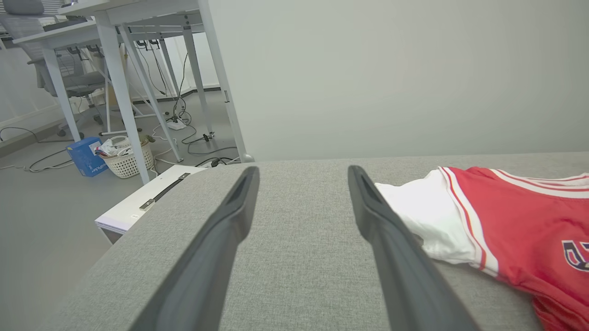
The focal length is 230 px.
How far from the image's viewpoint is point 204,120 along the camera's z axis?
1.951 metres

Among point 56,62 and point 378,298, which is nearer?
point 378,298

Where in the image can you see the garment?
(515,230)

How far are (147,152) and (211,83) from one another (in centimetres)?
173.4

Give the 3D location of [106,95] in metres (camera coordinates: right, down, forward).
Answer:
(-1.612, -0.544, 1.881)

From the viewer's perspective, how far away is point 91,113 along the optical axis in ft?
6.773

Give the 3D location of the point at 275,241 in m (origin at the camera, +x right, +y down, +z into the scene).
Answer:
(-0.021, 0.097, 0.263)

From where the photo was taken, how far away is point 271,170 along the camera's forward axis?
419mm

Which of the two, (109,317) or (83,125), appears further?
(83,125)

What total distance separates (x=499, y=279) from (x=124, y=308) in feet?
1.161

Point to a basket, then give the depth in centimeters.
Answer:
(126, 158), 116.7 centimeters

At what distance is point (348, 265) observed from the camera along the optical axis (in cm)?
22.3

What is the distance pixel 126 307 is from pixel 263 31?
1.863 feet

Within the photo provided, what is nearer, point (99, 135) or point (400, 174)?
point (400, 174)

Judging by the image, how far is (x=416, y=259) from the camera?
6.1 centimetres

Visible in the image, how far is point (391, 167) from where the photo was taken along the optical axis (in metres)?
0.373

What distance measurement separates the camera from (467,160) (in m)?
0.375

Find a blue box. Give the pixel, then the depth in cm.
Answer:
(85, 156), 122.8 cm

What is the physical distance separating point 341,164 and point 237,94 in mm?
393

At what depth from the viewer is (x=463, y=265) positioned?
0.207m
